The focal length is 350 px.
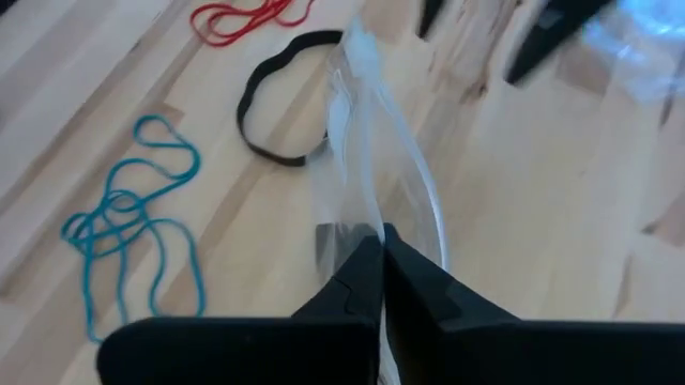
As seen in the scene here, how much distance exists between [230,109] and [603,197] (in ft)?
0.976

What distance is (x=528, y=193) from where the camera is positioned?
0.256 meters

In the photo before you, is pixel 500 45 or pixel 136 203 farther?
pixel 500 45

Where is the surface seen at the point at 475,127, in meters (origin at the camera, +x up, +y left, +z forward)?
(0.054, -0.104, 0.275)

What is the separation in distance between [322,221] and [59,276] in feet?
0.632

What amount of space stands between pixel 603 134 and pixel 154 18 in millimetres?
408

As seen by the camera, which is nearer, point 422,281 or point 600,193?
point 422,281

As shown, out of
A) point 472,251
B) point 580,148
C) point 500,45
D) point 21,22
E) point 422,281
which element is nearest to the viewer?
point 422,281

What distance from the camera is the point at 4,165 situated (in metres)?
0.278

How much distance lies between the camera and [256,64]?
304mm

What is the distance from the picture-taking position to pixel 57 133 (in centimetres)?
28.8

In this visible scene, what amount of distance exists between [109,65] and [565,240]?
40.4 cm

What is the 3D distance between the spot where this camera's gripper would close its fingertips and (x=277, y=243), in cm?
15.2

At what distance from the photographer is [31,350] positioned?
22.9 centimetres

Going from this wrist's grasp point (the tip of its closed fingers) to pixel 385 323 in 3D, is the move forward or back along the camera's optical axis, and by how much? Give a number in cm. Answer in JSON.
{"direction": "back", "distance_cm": 2.1}

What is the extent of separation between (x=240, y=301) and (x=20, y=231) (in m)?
0.180

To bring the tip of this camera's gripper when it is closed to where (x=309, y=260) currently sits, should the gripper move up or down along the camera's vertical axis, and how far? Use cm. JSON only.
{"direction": "down", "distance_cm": 2.6}

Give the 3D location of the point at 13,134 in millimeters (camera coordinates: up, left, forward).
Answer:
(52, 279, 289)

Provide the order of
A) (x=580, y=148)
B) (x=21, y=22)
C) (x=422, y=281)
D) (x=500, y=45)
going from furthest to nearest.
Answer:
(x=21, y=22) > (x=500, y=45) > (x=580, y=148) > (x=422, y=281)

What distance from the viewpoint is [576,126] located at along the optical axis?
0.273 meters

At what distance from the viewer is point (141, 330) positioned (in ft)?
0.112

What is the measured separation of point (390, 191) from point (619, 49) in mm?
240

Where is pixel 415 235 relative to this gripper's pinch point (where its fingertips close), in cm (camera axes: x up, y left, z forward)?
(-0.9, -4.0, 13.7)

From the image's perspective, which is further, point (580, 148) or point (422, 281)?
point (580, 148)

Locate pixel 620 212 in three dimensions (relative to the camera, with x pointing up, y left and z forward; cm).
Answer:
(-1.2, -19.9, 24.8)

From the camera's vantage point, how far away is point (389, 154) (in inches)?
10.62

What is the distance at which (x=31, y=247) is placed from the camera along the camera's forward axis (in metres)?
0.254
